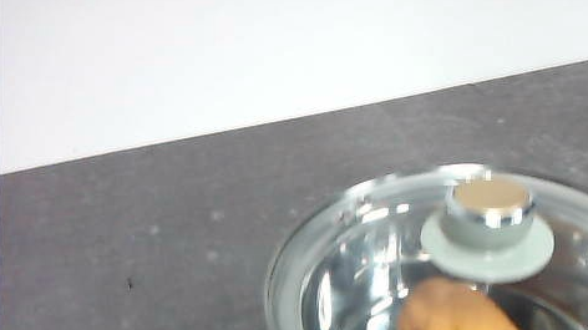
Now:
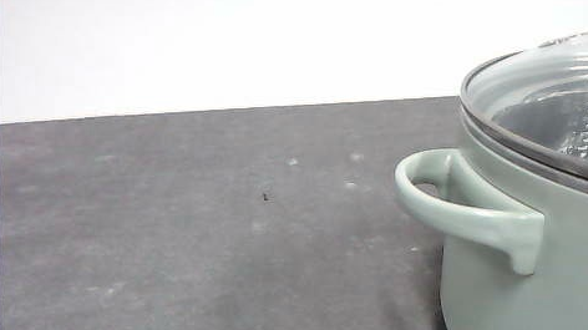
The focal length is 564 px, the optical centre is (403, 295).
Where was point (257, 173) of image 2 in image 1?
[120, 250]
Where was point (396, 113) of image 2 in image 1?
[254, 148]
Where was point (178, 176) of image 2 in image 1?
[42, 264]
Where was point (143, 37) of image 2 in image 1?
out of view
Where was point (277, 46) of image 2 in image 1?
[121, 92]
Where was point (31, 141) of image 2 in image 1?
out of view
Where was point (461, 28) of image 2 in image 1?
[306, 52]
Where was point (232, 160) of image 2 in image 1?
[94, 234]
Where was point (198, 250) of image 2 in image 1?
out of view
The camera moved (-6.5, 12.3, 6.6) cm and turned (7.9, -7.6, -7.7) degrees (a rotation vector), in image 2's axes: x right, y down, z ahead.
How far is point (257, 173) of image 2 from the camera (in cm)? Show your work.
In image 1: (120, 250)
Lens distortion: small
Corrected for the turn = (120, 250) rotated by (-7.9, 7.6, 7.7) degrees = (212, 298)
Disparity in y = 298 - 173 = 125 px
Pixels from centre = 298 - 295 = 3 px
Depth = (focal length * move down - pixels from centre * move ahead) / disparity = (564 * 12.3 - 3 * 6.6) / 125 = (6937.2 - 19.8) / 125 = 6917.4 / 125 = 55.3 cm
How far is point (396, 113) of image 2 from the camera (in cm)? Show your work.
In image 1: (254, 148)
Lens distortion: small
Corrected for the turn = (254, 148) rotated by (-7.9, 7.6, 7.7) degrees = (349, 218)
Disparity in y = 218 - 113 = 105 px
Pixels from centre = 218 - 295 = -77 px
Depth = (focal length * move down - pixels from centre * move ahead) / disparity = (564 * 12.3 - (-77) * 6.6) / 105 = (6937.2 - (-508.2)) / 105 = 7445.4 / 105 = 70.9 cm
